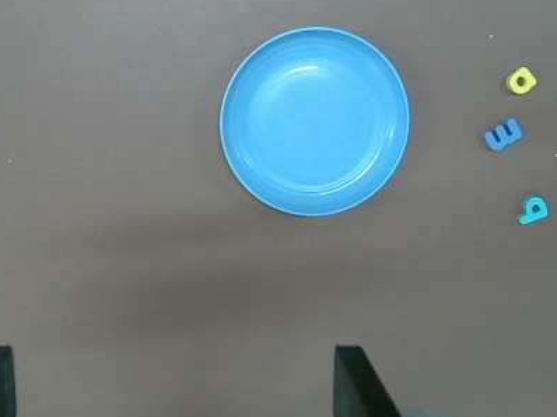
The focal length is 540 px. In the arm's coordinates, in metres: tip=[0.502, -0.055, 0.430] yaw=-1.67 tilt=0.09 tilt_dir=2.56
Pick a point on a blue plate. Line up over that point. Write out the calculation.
Blue plate: at (315, 119)
Where the gripper would land: (216, 144)
Error right in the image: about 0.107 m
Error up in the image: about 0.027 m
Image right, in the arm's axes = (cos(yaw), sin(yaw)) = (cos(-1.67), sin(-1.67)) = (-0.099, -0.995)
Image up, in the arm's axes = (-sin(yaw), cos(yaw)) = (0.995, -0.099)
Move = error right * image right + error up * image up = 0.107 * (-0.099, -0.995) + 0.027 * (0.995, -0.099) = (0.016, -0.109) m
Goal = tip + move = (0.502, -0.055) + (0.016, -0.109) = (0.518, -0.164) m
Length of the move = sqrt(0.016^2 + (-0.109)^2) = 0.110 m
Lined up already (within 0.02 m)? 0.110 >= 0.02, so no
